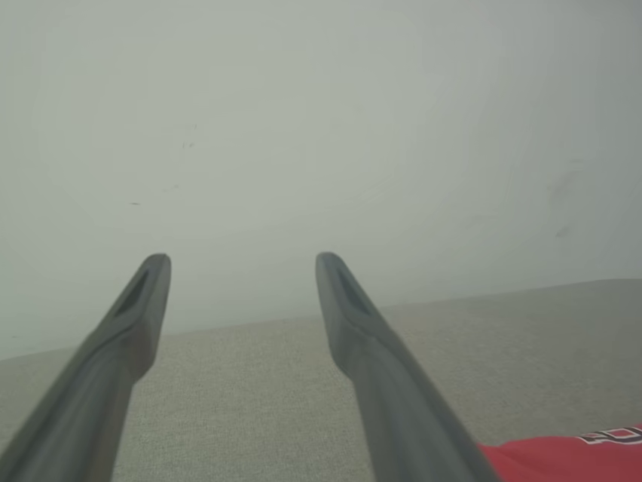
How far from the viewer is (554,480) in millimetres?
266

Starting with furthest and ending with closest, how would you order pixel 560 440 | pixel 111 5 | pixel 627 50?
1. pixel 627 50
2. pixel 111 5
3. pixel 560 440

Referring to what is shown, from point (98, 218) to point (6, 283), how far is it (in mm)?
217

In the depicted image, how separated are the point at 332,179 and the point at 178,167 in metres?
0.275

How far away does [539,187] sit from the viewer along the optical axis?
32.07 inches

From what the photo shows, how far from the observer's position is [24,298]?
0.595 metres

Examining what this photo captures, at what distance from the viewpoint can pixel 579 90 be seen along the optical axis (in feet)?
2.542

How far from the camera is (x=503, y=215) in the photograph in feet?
2.663

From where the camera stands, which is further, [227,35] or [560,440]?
[227,35]

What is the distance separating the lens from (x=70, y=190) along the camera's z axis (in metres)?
0.568

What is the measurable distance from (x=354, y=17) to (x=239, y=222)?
1.295ft

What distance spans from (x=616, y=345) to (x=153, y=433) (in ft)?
1.636

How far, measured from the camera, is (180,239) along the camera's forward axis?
0.641 meters

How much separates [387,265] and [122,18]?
638 mm

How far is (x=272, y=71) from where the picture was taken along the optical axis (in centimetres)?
60.6

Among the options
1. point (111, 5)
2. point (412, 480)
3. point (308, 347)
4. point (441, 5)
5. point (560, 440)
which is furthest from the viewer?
point (441, 5)

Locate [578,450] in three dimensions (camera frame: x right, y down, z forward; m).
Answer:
(0.185, 0.152, 0.292)

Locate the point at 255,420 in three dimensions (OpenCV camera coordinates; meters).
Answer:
(-0.060, 0.164, 0.332)

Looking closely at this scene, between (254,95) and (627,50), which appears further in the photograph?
(627,50)

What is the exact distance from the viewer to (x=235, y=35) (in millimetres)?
576

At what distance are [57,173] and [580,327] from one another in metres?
0.786

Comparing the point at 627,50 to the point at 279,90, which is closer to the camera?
the point at 279,90

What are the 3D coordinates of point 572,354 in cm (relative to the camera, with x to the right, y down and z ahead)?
(26.8, 12.2, 43.9)
